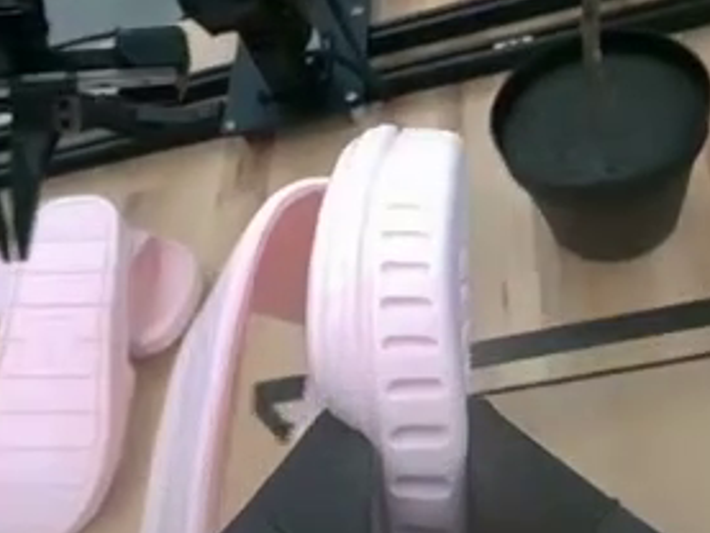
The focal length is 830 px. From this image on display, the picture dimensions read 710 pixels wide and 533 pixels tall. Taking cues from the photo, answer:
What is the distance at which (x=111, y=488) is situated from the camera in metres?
0.56

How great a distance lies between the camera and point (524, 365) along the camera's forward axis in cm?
50.9

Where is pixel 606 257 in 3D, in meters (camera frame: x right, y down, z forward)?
(0.156, -0.005, 0.525)

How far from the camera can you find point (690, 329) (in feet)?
1.59

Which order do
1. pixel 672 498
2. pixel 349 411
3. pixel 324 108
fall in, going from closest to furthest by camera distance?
pixel 349 411
pixel 672 498
pixel 324 108

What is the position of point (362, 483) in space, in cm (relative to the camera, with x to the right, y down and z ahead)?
(0.1, 2.1, 8.1)

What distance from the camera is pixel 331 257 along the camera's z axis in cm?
10.1

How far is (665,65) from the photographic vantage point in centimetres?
48.9

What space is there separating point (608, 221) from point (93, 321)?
34.0 cm

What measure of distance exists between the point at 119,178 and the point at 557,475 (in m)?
0.72

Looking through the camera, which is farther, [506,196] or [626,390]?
[506,196]

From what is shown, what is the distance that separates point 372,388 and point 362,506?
1.9 centimetres

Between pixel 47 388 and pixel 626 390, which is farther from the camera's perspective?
pixel 47 388

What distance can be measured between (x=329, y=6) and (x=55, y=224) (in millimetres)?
274

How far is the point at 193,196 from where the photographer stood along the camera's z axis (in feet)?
2.31

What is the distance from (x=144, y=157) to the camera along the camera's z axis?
759 millimetres

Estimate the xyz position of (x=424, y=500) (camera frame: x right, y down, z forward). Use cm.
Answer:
(0.8, 2.6, 9.2)

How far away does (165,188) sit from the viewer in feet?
2.37

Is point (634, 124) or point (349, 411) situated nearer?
point (349, 411)

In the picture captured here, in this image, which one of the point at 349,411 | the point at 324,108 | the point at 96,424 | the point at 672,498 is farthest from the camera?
the point at 324,108

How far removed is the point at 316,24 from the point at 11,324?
1.076ft

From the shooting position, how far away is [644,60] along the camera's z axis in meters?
0.49

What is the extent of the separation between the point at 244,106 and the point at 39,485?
0.35m
